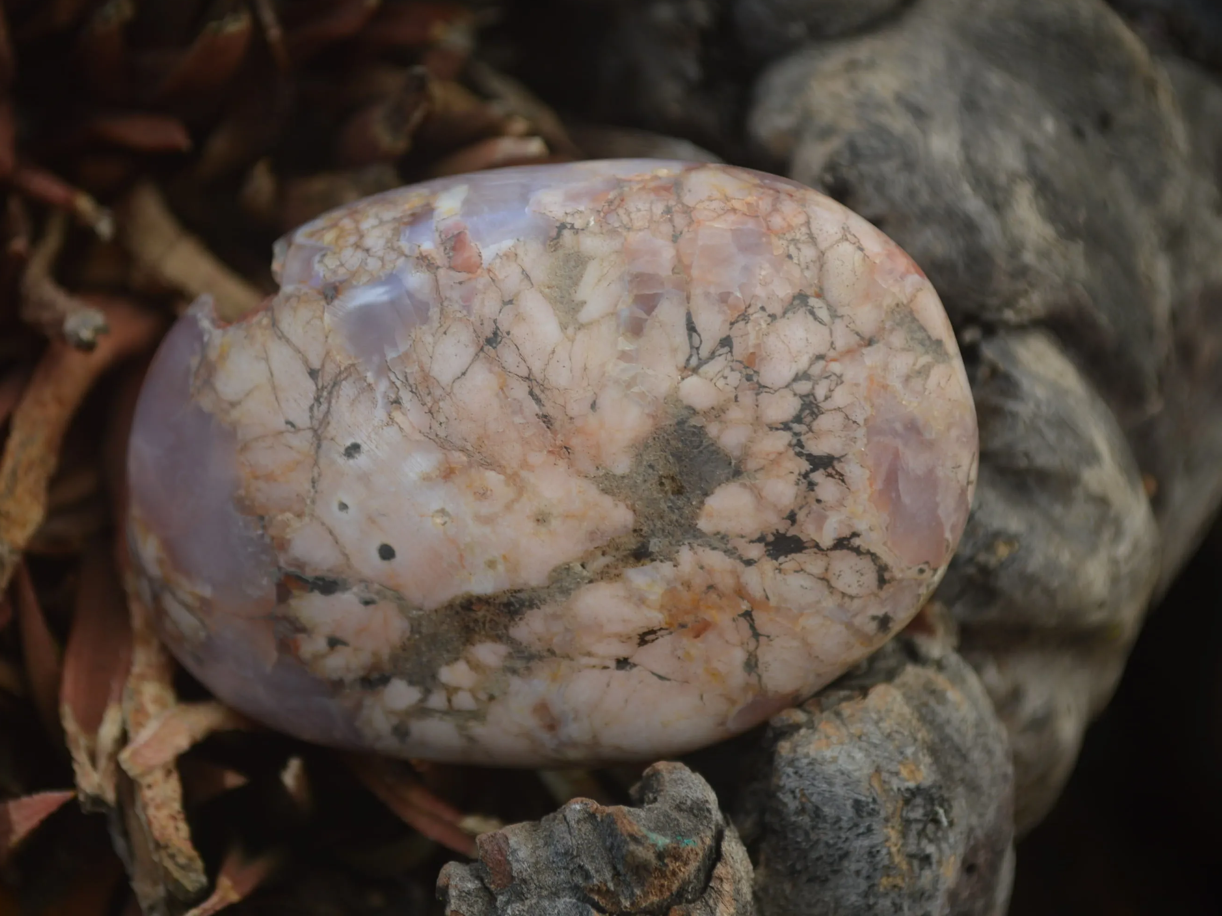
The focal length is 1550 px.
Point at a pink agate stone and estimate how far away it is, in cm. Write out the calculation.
Location: (556, 462)
Endpoints: (136, 539), (969, 392)
Span in the image = √((969 - 136)² + (539 - 392)²) = 846 px
Real span ≈ 5.8 cm
Distance = focal length × real span / span in the image = 1550 × 5.8 / 846 = 10.6 cm
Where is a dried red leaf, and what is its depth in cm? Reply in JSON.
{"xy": [44, 442], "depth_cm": 11.7}
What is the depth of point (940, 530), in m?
0.107
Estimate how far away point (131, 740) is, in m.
0.111
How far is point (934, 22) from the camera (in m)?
0.134
